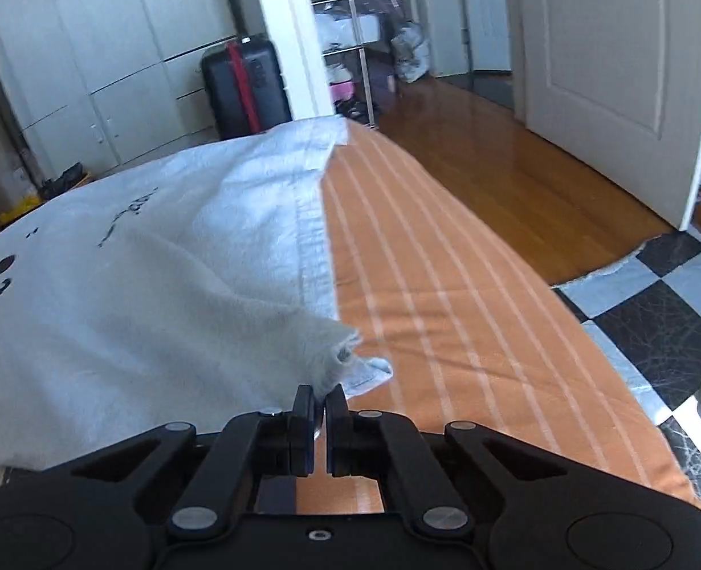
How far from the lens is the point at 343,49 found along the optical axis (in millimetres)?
1386

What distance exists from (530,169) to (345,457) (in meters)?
1.40

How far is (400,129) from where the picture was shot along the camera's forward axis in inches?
67.31

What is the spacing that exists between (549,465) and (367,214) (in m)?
0.32

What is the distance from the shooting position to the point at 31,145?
1.40 meters

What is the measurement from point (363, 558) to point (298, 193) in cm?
37.3

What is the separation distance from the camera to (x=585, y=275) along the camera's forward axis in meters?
0.88

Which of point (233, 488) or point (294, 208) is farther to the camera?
point (294, 208)

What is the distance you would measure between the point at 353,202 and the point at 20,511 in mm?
364

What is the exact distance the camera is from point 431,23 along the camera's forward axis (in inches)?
84.06

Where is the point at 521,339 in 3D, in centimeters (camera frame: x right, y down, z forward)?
(11.1, 3.4, 25.9)

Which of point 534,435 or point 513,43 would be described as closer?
point 534,435

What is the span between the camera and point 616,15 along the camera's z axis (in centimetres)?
85.6

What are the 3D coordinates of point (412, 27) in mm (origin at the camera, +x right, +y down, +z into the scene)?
(377, -1474, 2116)

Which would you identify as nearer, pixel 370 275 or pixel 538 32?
pixel 370 275

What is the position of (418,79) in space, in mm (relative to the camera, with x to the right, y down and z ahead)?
(416, -1220, 2316)

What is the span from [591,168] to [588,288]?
0.64m

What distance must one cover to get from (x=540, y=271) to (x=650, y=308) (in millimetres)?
279

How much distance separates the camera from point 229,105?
103.6cm

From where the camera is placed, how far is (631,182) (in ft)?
3.52

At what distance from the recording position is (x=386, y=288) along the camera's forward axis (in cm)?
29.5

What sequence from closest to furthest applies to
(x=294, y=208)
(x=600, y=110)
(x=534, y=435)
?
1. (x=534, y=435)
2. (x=294, y=208)
3. (x=600, y=110)

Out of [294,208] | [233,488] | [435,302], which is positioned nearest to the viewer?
[233,488]
